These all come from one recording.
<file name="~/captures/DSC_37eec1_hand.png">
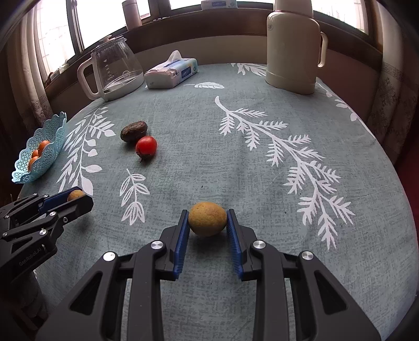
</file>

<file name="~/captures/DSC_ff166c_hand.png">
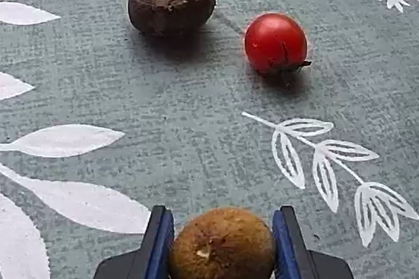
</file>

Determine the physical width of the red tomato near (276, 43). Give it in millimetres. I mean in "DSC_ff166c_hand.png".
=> 27 mm
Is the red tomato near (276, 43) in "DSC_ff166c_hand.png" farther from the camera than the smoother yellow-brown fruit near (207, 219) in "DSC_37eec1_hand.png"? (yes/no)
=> yes
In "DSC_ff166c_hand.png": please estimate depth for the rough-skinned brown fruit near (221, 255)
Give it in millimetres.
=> 103 mm
